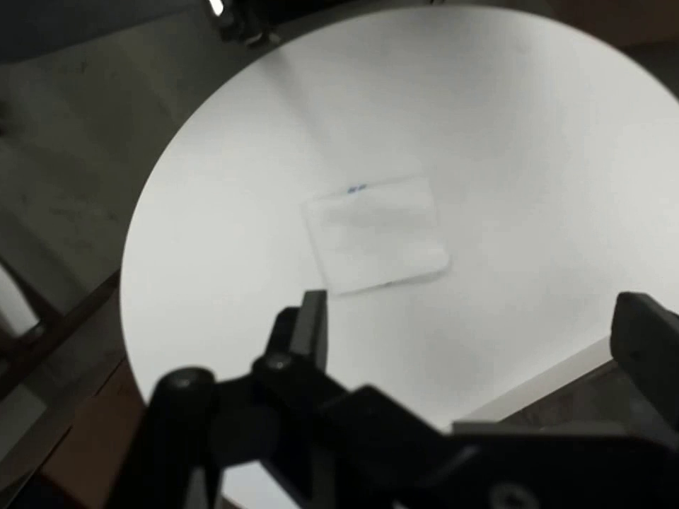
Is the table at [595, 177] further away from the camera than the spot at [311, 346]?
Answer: Yes.
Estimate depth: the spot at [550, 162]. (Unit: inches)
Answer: 27.0
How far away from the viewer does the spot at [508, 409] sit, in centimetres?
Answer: 75.0
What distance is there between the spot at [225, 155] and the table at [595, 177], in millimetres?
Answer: 504
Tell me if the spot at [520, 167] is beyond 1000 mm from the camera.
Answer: No.
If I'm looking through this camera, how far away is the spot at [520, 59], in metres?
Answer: 0.663
